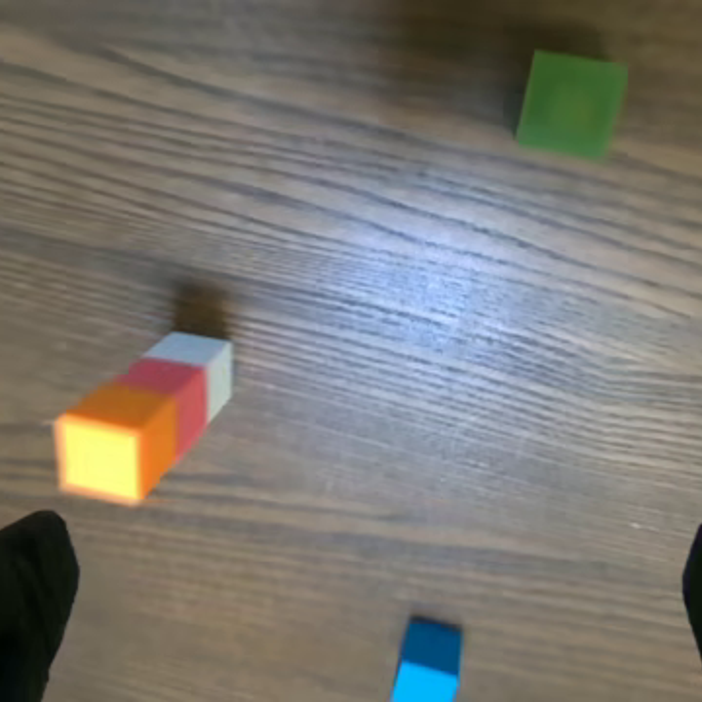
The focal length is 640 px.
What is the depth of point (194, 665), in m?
0.340
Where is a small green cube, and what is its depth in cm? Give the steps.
Position in the image: (570, 102)
Edges: (523, 94), (616, 114)
Size in the image = √((616 - 523)² + (114 - 94)²) = 95 px
True size ≈ 2.8 cm
Distance = focal length · true size / size in the image = 640 · 2.8 / 95 = 18.9 cm
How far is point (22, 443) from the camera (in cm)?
30.1
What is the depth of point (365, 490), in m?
0.277
